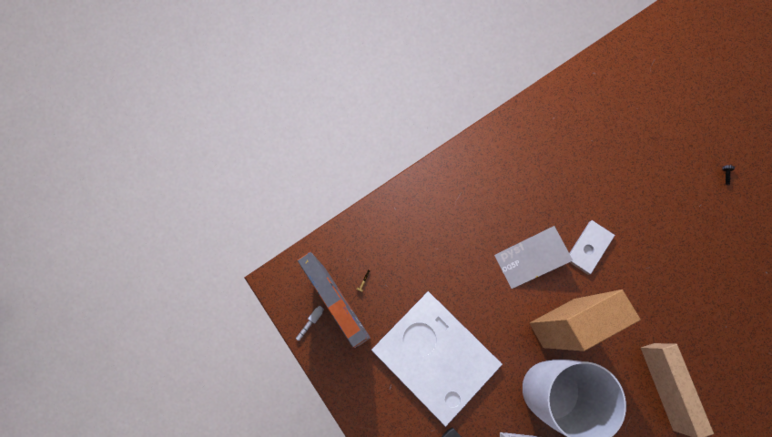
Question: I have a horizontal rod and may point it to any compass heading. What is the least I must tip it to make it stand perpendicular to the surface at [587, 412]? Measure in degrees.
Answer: roughly 3°

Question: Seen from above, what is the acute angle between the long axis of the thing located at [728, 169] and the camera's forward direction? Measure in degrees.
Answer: roughly 10°

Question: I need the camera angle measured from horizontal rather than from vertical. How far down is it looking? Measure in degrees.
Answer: roughly 77°

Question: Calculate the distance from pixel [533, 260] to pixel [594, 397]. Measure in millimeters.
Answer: roughly 180 mm

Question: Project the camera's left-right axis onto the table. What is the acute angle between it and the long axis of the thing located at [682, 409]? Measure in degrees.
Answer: roughly 73°

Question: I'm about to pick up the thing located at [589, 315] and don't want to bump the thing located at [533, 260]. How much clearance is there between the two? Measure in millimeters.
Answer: roughly 47 mm

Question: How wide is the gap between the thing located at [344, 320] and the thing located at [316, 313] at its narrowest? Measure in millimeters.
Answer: roughly 13 mm

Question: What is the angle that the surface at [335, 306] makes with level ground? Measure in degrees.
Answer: roughly 0°

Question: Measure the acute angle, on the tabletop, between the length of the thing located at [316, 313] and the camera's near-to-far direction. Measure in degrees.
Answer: roughly 36°

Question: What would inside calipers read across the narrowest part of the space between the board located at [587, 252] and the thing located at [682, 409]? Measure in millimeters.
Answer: roughly 113 mm

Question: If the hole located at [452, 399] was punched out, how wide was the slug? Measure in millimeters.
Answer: roughly 20 mm

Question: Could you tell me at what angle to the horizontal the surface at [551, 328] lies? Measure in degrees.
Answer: roughly 90°

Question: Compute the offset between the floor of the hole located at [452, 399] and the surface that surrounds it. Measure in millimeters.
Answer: roughly 5 mm

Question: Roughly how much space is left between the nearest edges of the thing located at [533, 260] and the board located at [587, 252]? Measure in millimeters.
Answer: roughly 5 mm

